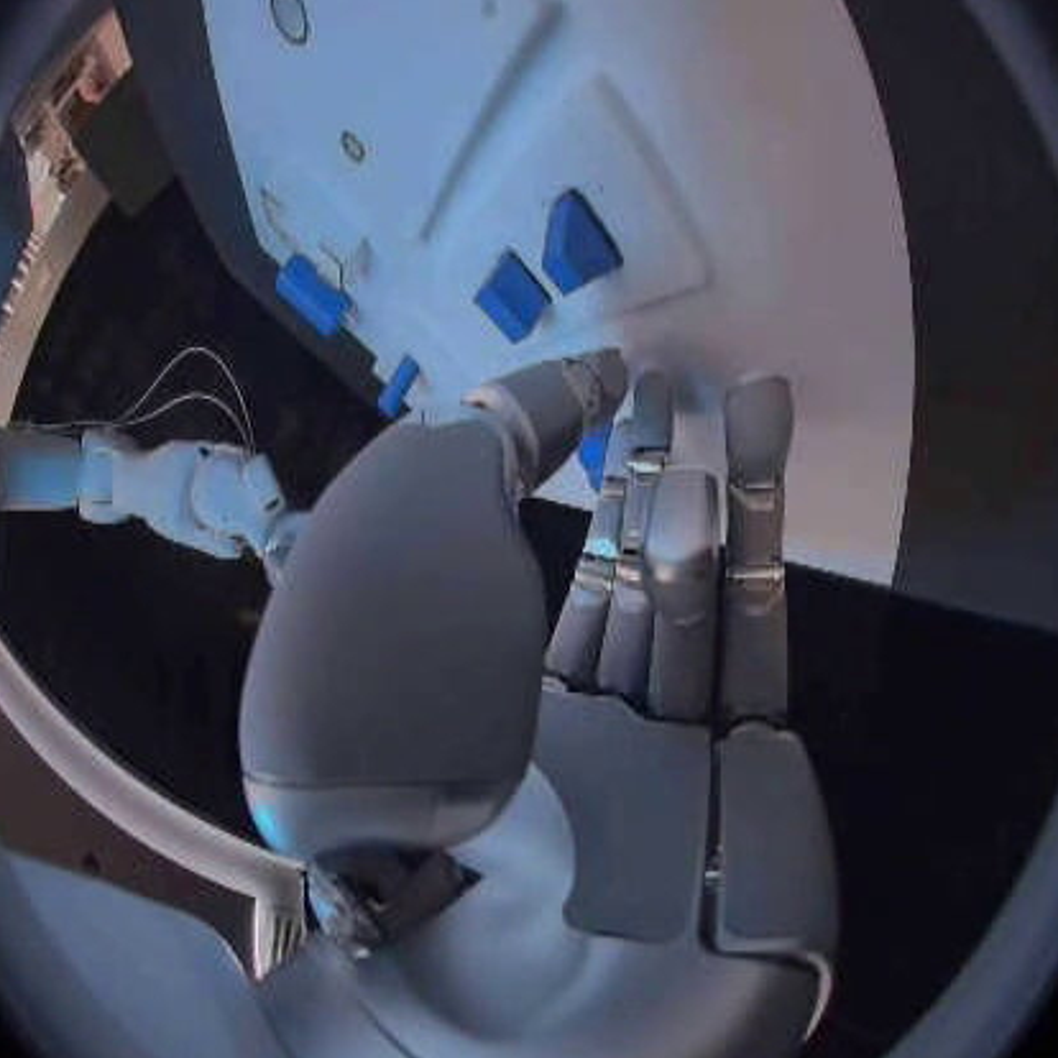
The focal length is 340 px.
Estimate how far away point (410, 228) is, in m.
0.128
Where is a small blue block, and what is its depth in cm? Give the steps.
Position in the image: (578, 246)
Edges: (550, 212), (594, 278)
Apparent size = sqrt((594 - 550)**2 + (278 - 212)**2) = 79 px
Real size ~ 1.9 cm
Distance from the camera = focal length * real size / apparent size = 340 * 1.9 / 79 = 8.2 cm
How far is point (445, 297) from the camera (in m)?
0.165
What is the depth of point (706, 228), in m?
0.072
